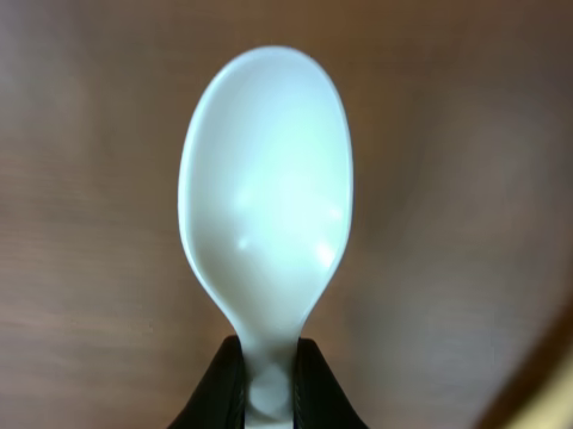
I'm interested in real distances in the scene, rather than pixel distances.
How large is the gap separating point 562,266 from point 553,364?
0.04 meters

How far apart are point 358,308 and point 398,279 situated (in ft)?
0.06

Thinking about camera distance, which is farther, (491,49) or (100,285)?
(100,285)

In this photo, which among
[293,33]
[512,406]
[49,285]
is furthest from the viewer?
[512,406]

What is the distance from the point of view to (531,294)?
148mm

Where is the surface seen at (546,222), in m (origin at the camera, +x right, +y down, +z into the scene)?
(0.091, 0.003, 0.139)

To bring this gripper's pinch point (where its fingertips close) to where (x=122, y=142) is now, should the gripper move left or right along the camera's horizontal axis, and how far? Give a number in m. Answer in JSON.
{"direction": "left", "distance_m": 0.050}

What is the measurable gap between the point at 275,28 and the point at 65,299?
0.12m

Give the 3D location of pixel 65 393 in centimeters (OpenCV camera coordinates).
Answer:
(-9.3, 7.5, 15.6)

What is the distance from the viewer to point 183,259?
0.14 meters

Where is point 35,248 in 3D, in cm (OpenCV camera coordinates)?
(-9.1, 1.2, 13.6)

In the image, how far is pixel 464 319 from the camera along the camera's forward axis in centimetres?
15.0

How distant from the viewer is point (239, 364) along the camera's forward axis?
7.6 cm

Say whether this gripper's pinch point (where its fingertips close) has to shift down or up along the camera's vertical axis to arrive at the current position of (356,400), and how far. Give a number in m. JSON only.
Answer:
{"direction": "down", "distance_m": 0.043}

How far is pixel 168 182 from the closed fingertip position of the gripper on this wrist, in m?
0.07

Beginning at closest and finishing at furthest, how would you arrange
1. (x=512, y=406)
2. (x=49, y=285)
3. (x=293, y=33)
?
(x=293, y=33) → (x=49, y=285) → (x=512, y=406)

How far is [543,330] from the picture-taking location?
15.3 cm

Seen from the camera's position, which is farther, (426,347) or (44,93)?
(426,347)

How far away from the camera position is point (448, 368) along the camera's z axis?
157 millimetres

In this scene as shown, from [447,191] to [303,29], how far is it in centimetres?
7.1

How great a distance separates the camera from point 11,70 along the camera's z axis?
0.12m

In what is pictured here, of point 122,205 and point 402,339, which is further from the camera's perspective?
point 402,339

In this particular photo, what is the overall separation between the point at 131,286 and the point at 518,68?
0.15 m

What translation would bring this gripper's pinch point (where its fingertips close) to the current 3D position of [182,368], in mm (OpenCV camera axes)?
(-38, 28, 59)

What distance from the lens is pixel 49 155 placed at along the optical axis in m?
0.13

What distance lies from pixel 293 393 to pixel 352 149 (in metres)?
0.08

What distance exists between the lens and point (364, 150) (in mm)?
129
